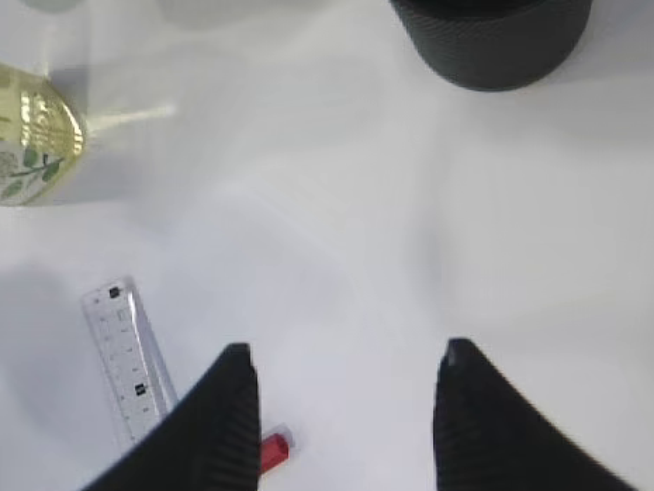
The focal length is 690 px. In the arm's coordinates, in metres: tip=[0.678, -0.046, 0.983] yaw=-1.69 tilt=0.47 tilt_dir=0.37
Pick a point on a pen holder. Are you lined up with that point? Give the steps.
Pen holder: at (488, 44)
Going straight down, the gripper lands at: (434, 265)
Offset right in the picture ≈ 0.023 m
Offset up in the picture ≈ 0.081 m
Picture right, in the arm's axes = (cos(yaw), sin(yaw)) = (cos(-1.69), sin(-1.69)) = (-0.119, -0.993)
Picture up, in the arm's axes = (-sin(yaw), cos(yaw)) = (0.993, -0.119)
Move = offset right × picture right + offset up × picture up = 0.023 × (-0.119, -0.993) + 0.081 × (0.993, -0.119) = (0.078, -0.032) m
New position = tip + move = (0.678, -0.046) + (0.078, -0.032) = (0.756, -0.078) m
Distance to move = √(0.078² + (-0.032)²) = 0.084 m
Lined up (within 0.02 m)? 0.084 ≥ 0.02, so no
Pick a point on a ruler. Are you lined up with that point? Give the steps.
Ruler: at (113, 308)
Going straight down, the gripper lands at: (434, 265)
Offset right in the picture ≈ -0.161 m
Offset up in the picture ≈ -0.024 m
Picture right, in the arm's axes = (cos(yaw), sin(yaw)) = (cos(-1.69), sin(-1.69)) = (-0.119, -0.993)
Picture up, in the arm's axes = (-sin(yaw), cos(yaw)) = (0.993, -0.119)
Move = offset right × picture right + offset up × picture up = -0.161 × (-0.119, -0.993) + (-0.024) × (0.993, -0.119) = (-0.005, 0.163) m
New position = tip + move = (0.678, -0.046) + (-0.005, 0.163) = (0.673, 0.117) m
Distance to move = √((-0.005)² + 0.163²) = 0.163 m
Lined up (within 0.02 m)? 0.163 ≥ 0.02, so no
